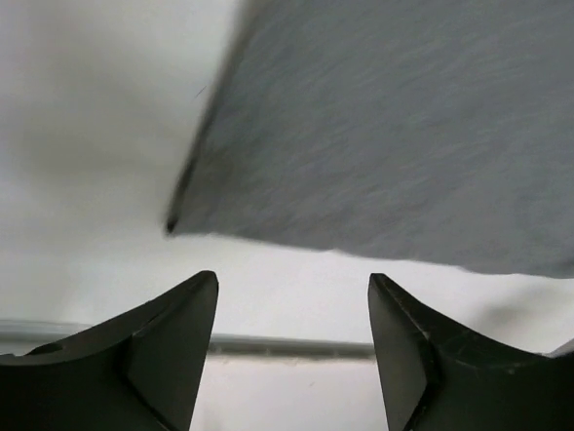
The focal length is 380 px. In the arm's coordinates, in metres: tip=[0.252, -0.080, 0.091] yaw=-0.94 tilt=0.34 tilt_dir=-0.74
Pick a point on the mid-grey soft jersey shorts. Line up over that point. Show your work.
Mid-grey soft jersey shorts: pixel (419, 127)
Where the gripper would land: (243, 160)
Error right in the picture ~ 0.104 m
Error up in the picture ~ 0.002 m
Picture right, in the arm's axes = (cos(yaw), sin(yaw)) = (cos(-0.94), sin(-0.94)) = (0.590, -0.808)
Picture up, in the arm's axes = (-sin(yaw), cos(yaw)) = (0.808, 0.590)
Move = error right * picture right + error up * picture up = 0.104 * (0.590, -0.808) + 0.002 * (0.808, 0.590) = (0.063, -0.083) m
Target = tip + move = (0.252, -0.080) + (0.063, -0.083) = (0.315, -0.163) m
Length of the move = sqrt(0.063**2 + (-0.083)**2) = 0.104 m
Lined up already (within 0.02 m)? 0.104 >= 0.02, so no
